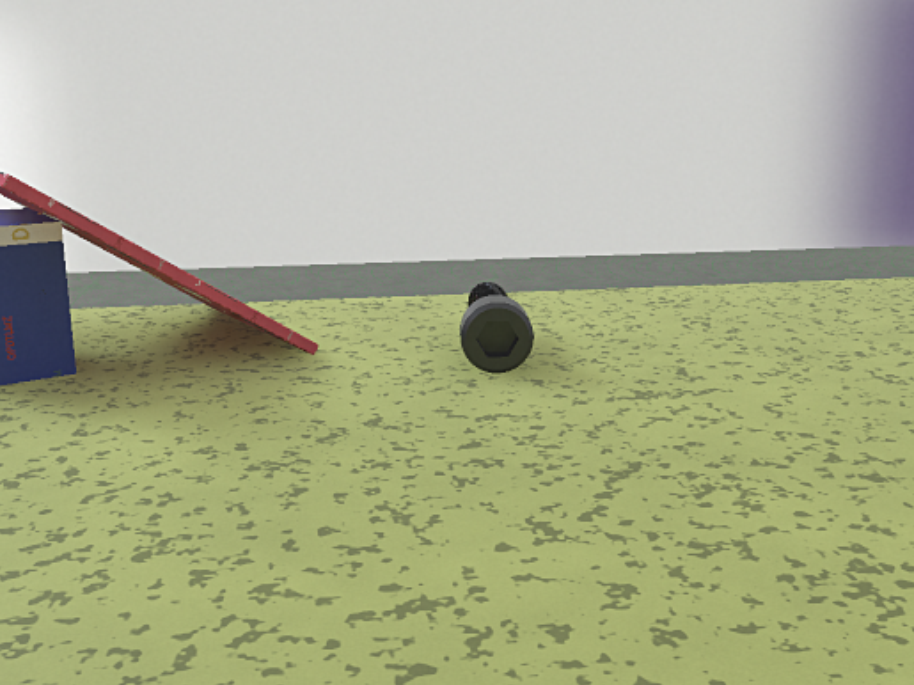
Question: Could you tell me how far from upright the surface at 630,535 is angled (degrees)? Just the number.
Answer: 90

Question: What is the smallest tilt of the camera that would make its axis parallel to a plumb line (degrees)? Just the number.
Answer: 76

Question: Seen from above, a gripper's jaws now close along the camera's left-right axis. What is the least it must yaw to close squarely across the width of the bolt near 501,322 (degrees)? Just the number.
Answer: 1

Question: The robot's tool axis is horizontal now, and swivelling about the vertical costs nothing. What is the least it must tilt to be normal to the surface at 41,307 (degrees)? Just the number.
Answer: 0

